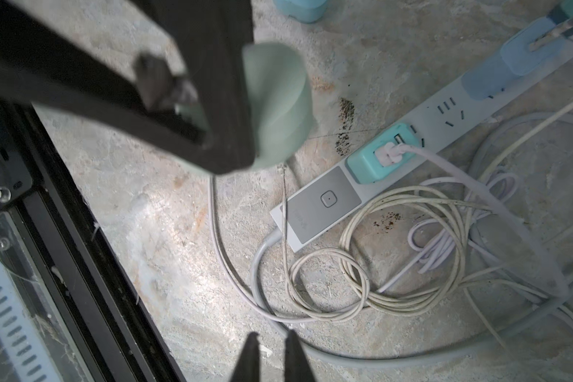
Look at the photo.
Tell the distance of the fingers tips to the power strip located at [449, 114]. Answer in mm. 245 mm
